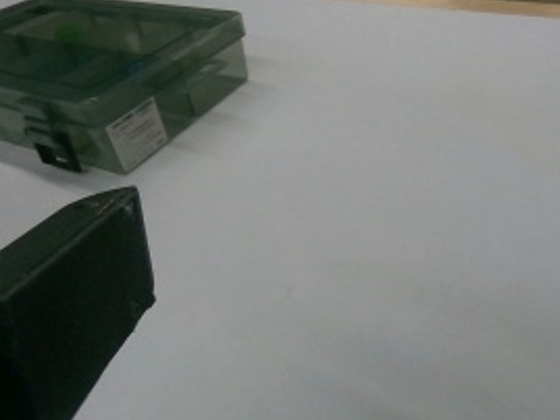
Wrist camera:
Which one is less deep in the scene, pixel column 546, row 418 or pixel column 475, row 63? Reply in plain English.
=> In this photo, of pixel column 546, row 418 and pixel column 475, row 63, the one closer to the camera is pixel column 546, row 418.
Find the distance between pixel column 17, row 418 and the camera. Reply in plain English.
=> From the lens, pixel column 17, row 418 is about 6.2 centimetres away.
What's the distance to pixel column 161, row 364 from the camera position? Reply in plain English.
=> In camera coordinates, pixel column 161, row 364 has a depth of 16.8 centimetres.
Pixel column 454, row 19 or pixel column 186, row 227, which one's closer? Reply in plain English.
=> Measured from the camera, the closer of pixel column 186, row 227 and pixel column 454, row 19 is pixel column 186, row 227.
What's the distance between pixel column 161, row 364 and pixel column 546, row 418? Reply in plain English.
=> Measured in 3D, the distance from pixel column 161, row 364 to pixel column 546, row 418 is 12.9 centimetres.
